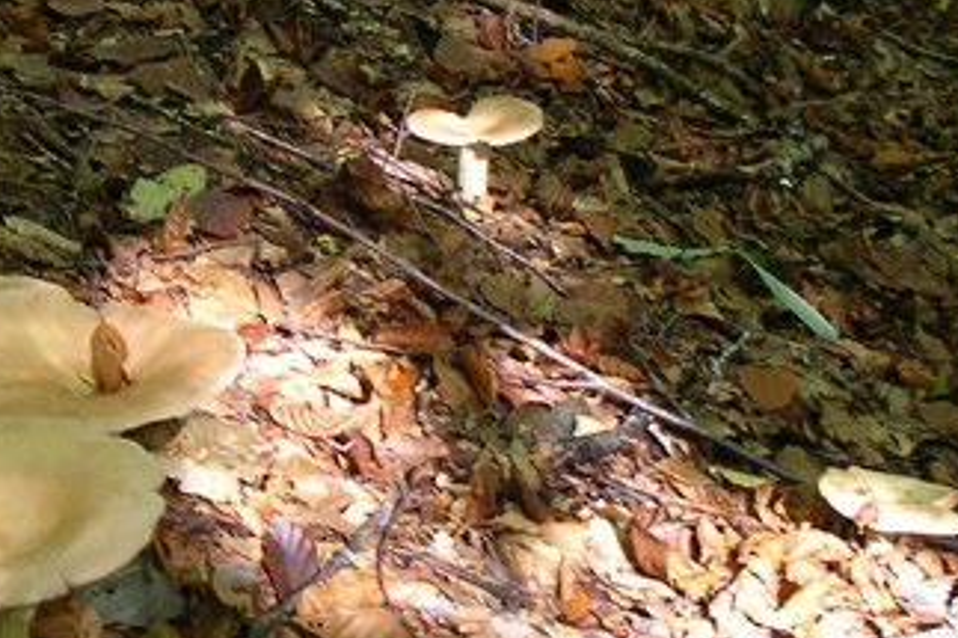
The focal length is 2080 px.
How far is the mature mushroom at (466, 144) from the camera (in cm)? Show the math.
Endpoints: (533, 102), (460, 200)
Actual size: about 9.6 cm
Size in the image = sqrt((533 - 460)^2 + (200 - 102)^2) = 122 px
Distance = focal length * actual size / size in the image = 2080 * 9.6 / 122 = 163.7 cm
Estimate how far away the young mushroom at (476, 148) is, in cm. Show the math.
Endpoints: (535, 103), (461, 202)
Actual size: about 9.6 cm
Size in the image = sqrt((535 - 461)^2 + (202 - 103)^2) = 124 px
Distance = focal length * actual size / size in the image = 2080 * 9.6 / 124 = 161.0 cm
